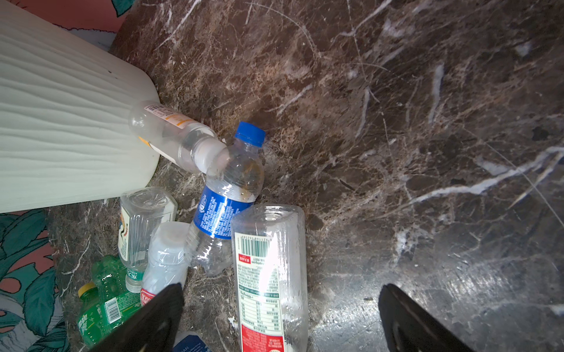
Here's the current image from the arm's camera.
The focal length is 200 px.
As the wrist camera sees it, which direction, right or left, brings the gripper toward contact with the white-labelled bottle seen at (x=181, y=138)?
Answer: left
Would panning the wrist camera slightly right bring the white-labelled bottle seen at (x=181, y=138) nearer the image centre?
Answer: no
